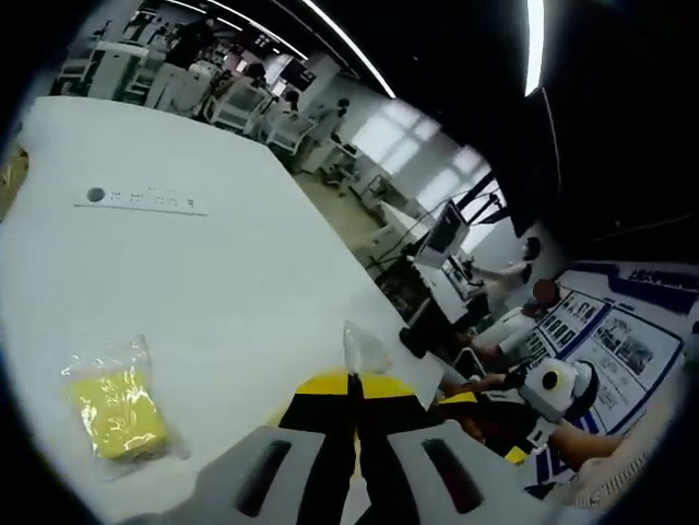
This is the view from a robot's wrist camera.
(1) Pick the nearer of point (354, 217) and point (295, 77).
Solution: point (295, 77)
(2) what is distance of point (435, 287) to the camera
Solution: 2.4 ft
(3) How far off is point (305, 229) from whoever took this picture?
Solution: 2.1 ft
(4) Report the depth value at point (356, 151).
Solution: 15.4 ft
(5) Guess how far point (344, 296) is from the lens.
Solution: 1.8 ft
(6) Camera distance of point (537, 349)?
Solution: 6.3 ft
